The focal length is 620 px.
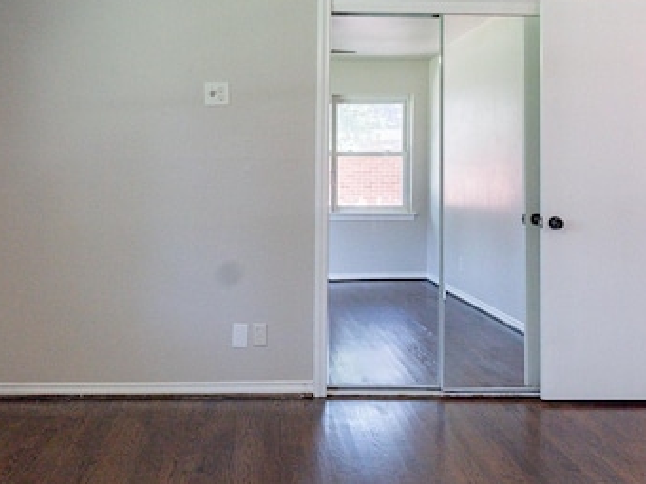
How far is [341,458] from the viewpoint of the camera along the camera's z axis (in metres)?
2.60

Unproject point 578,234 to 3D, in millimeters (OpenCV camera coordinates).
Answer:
(1246, -50, 3120)

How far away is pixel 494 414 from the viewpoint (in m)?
3.10

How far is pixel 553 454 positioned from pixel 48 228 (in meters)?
2.52

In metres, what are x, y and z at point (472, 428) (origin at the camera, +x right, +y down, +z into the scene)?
(0.67, 0.83, 2.95)

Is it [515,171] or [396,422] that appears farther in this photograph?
[515,171]

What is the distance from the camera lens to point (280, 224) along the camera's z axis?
3134mm

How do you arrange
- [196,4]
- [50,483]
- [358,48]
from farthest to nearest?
[358,48]
[196,4]
[50,483]

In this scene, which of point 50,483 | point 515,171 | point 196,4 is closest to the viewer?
point 50,483

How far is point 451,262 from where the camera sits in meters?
4.10

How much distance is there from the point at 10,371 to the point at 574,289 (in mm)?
2846

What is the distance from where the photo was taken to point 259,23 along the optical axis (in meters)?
2.99

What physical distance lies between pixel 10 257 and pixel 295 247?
56.4 inches

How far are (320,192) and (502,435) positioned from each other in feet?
4.53

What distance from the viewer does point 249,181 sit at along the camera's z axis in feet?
10.2

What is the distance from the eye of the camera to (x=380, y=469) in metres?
2.53

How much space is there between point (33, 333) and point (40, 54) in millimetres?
1406

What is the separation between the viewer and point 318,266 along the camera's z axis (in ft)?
10.4

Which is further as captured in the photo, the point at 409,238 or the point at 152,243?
the point at 409,238

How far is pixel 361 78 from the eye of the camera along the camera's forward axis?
5719 mm

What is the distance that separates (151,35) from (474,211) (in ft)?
7.46

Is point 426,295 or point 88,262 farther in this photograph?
point 426,295

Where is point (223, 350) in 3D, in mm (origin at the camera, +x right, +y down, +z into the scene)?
(-515, 543, 3189)
